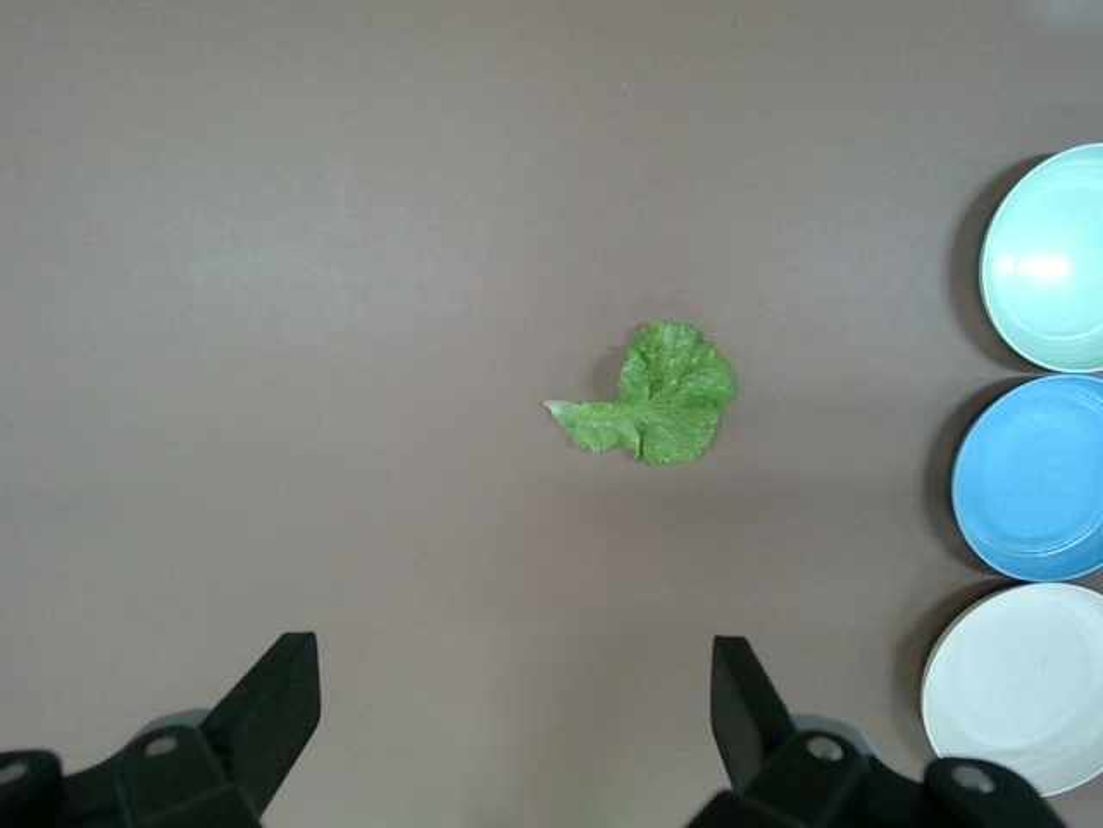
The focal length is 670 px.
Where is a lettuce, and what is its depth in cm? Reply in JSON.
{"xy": [676, 388], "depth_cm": 60.1}
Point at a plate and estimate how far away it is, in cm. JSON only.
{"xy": [1043, 240], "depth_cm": 59.8}
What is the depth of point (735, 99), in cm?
58.1
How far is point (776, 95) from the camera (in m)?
0.58
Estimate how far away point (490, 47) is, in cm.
56.7
